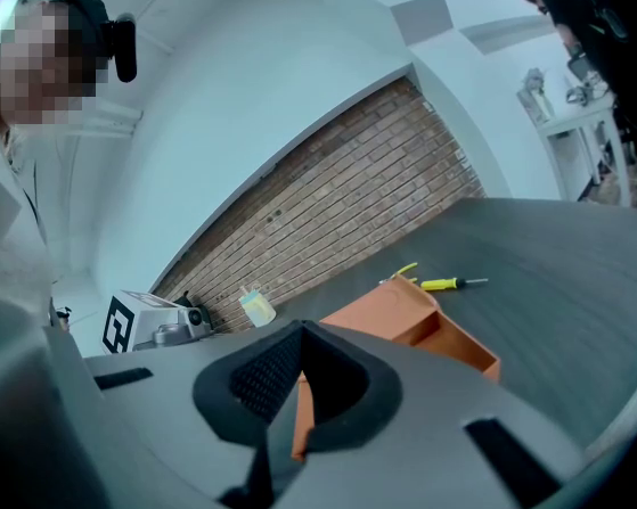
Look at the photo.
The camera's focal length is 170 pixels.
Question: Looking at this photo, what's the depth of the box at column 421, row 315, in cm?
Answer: around 22.5 cm

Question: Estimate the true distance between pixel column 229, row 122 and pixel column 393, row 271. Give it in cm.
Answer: around 110.4 cm

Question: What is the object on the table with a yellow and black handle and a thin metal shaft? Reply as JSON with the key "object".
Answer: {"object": "screwdriver"}

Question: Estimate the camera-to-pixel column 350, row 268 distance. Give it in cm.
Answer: around 80.4 cm

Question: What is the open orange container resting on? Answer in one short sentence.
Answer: It is resting on a dark grey tabletop.

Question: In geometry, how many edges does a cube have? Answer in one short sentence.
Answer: A cube has twelve edges.

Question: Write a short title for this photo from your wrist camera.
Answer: Workbench with tools by a brick wall

